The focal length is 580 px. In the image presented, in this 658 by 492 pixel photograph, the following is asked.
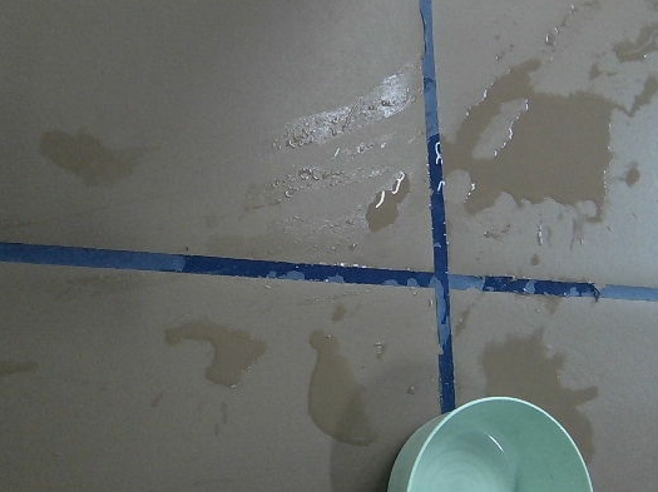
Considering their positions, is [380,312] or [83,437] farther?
[380,312]

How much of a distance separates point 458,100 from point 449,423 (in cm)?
21.8

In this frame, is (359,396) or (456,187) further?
(456,187)

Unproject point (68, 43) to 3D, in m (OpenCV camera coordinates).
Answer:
(-0.144, -0.112, 0.323)

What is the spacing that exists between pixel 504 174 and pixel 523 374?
0.450ft

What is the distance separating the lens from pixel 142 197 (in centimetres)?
31.9

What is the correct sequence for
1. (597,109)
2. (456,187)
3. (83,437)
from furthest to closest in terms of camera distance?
(597,109), (456,187), (83,437)

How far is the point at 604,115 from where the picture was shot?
0.454 m

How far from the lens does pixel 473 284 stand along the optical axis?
379 mm

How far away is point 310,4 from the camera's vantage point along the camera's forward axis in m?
0.383

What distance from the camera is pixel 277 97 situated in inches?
14.17

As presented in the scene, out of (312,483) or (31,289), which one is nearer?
(31,289)

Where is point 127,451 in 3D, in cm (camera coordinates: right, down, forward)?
(-10.0, 10.2, 28.9)

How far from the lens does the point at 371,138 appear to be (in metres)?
0.377

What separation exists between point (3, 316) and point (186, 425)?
0.341 ft

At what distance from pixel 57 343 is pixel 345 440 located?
161 millimetres

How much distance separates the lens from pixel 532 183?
414 millimetres

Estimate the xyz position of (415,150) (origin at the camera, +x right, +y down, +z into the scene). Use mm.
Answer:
(57, -63, 386)

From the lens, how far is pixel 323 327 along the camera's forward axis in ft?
1.108

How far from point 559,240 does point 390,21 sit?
19.4 centimetres

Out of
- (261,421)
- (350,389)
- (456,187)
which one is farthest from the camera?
(456,187)

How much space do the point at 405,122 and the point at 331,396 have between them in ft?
0.605

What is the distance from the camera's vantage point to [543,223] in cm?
40.9
